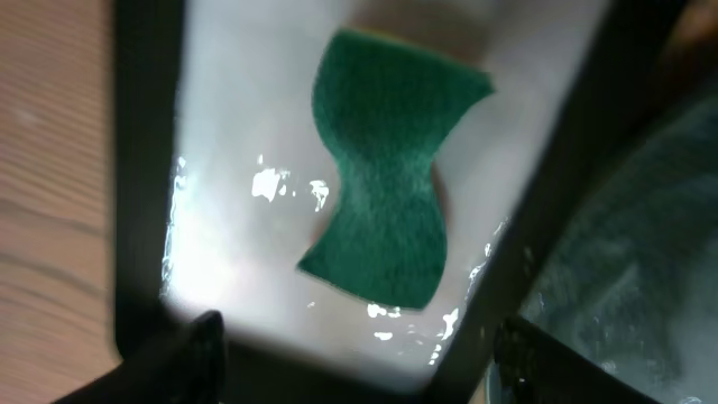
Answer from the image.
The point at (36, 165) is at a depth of 21 cm.
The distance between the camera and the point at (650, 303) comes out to 19 cm.
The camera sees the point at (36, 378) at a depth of 28 cm.
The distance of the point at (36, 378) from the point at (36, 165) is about 18 cm.
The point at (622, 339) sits 20 cm from the camera.
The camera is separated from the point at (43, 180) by 21 cm.
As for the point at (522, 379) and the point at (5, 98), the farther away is the point at (5, 98).
